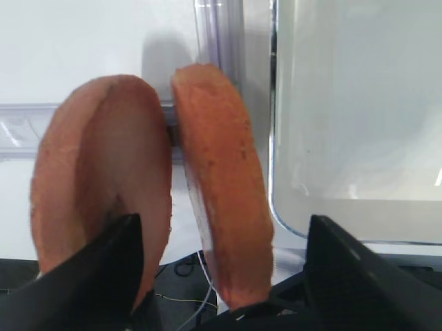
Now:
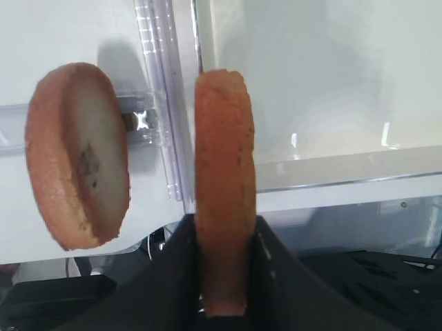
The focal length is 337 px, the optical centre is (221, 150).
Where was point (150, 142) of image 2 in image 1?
hidden
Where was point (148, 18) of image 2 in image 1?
[208, 5]
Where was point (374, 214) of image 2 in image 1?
out of view
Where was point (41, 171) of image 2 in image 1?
[46, 243]
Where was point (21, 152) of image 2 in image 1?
hidden
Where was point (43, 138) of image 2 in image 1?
[50, 201]
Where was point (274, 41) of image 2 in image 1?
[381, 43]
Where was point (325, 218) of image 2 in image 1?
hidden
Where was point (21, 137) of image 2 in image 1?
hidden
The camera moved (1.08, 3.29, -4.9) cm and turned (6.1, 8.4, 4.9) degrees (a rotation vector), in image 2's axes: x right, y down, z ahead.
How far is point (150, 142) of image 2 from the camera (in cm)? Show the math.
In image 1: hidden, so can't triangulate
Estimated depth ≈ 23.5 cm
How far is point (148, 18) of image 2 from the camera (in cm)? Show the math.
In image 1: (208, 5)
Lens distortion: small
With the camera's turn undone = (208, 5) rotated by (-6.1, -8.4, -4.9) degrees = (149, 47)
Disparity in y = 47 - 18 = 29 px
Pixels from centre = 47 - 150 = -103 px
Depth = (focal length * move down - pixels from centre * move ahead) / disparity = (337 * 3.29 - (-103) * (-4.9)) / 29 = (1108.73 - 504.7) / 29 = 604.03 / 29 = 20.8 cm
